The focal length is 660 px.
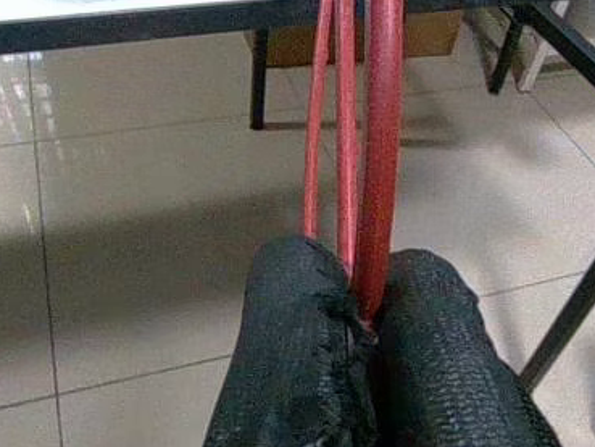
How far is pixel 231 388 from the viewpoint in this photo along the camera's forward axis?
67mm

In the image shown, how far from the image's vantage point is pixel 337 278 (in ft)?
0.25

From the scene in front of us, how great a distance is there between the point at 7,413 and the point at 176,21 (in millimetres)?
762

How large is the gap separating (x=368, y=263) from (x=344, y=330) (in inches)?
0.44

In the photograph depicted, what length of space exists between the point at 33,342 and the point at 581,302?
2.536 ft

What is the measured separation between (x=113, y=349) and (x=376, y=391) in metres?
0.94

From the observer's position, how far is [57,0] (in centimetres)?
28.3

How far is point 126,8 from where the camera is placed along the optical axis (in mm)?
285

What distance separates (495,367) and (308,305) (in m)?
0.02

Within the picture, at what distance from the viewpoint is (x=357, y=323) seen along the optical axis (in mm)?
73

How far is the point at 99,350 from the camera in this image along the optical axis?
0.95m

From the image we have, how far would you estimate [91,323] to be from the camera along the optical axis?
97.9cm

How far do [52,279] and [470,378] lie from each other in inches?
41.25

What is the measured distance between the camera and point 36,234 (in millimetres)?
1089

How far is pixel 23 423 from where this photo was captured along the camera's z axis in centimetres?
87.5

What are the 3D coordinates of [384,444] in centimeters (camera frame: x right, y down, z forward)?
(0.9, 2.2, 6.4)

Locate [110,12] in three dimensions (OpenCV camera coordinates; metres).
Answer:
(-0.082, -0.092, 0.283)

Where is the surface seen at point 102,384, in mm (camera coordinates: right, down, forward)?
(-276, 228, 918)
